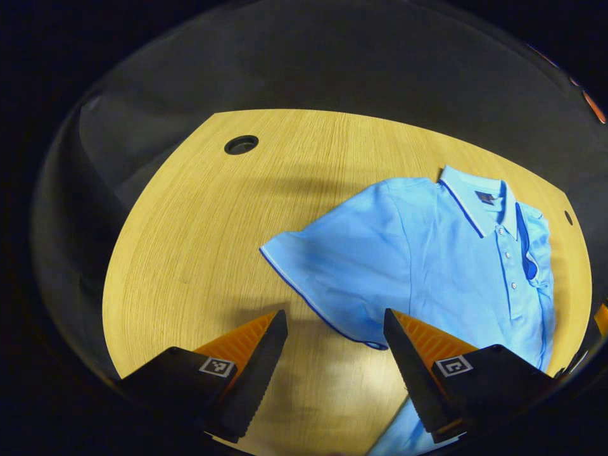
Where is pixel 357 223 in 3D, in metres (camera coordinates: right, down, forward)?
(0.054, -0.005, 0.202)

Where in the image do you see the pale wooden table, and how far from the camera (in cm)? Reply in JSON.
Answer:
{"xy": [196, 254], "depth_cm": 19.1}

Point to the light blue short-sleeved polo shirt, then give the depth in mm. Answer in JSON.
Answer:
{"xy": [437, 265], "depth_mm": 171}

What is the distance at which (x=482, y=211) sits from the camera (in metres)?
0.197

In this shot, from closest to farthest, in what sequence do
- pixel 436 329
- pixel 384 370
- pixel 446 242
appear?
1. pixel 436 329
2. pixel 384 370
3. pixel 446 242

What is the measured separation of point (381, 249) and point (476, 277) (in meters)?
0.126

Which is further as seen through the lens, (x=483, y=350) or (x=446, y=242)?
(x=446, y=242)

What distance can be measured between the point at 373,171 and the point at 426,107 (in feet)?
0.727

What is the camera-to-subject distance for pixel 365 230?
0.645 ft

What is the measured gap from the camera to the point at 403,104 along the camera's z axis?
0.279 m

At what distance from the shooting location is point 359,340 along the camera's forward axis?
0.142 metres

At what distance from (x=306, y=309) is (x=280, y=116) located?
36.2 cm

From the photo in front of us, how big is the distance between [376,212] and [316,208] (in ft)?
0.214

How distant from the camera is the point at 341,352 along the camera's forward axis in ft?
0.454

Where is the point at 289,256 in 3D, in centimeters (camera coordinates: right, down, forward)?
(-1.4, 3.0, 18.5)

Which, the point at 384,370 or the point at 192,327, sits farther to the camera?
the point at 192,327

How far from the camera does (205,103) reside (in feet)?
1.085

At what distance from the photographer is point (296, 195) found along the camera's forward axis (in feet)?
0.740

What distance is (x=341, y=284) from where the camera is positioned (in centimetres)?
17.0
